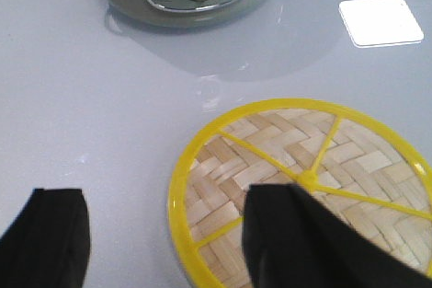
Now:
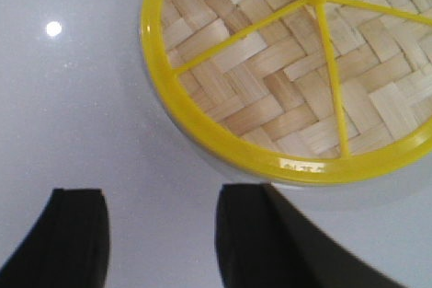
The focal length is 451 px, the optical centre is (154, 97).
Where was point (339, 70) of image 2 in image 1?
hidden
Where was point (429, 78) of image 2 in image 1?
[407, 257]
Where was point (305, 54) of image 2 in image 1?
hidden
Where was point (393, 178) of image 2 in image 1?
out of view
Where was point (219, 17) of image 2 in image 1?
[230, 200]
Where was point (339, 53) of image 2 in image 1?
hidden
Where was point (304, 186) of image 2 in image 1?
out of view
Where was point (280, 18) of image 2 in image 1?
hidden
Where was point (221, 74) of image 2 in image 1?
[233, 248]
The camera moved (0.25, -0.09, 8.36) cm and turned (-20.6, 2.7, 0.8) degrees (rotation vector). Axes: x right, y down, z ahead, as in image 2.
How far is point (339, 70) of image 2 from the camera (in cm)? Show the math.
In image 1: hidden, so can't triangulate
Depth by eye ≈ 27.0 cm
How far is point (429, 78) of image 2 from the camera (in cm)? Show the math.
In image 1: (407, 257)
Lens distortion: small
Corrected for the turn = (407, 257) rotated by (20.6, -2.7, -0.8) degrees = (368, 84)
Disparity in x = 368 - 429 = -61 px
Pixels from centre = 368 - 154 = 214 px
Depth = (focal length × move right - pixels from centre × move ahead) / disparity = (451 × 0.25 - 214 × 8.36) / (-61) = (112.75 - 1789.04) / (-61) = -1676.29 / (-61) = 27.5 cm
